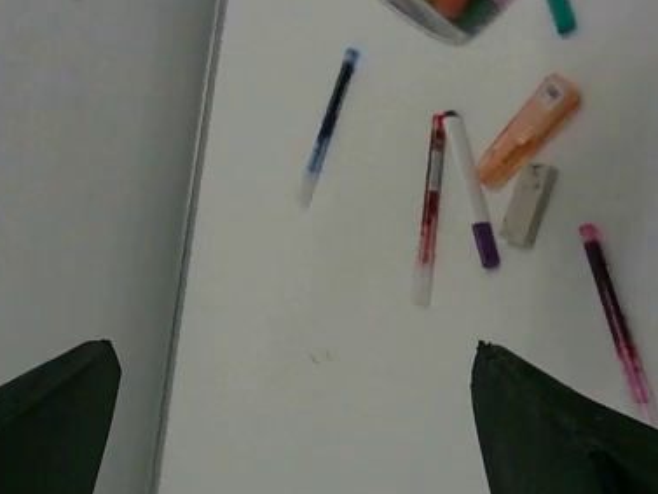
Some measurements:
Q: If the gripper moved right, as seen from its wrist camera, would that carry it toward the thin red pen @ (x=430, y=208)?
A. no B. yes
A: B. yes
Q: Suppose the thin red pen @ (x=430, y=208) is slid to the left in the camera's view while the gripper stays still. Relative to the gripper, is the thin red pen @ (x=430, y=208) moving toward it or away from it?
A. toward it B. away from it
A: A. toward it
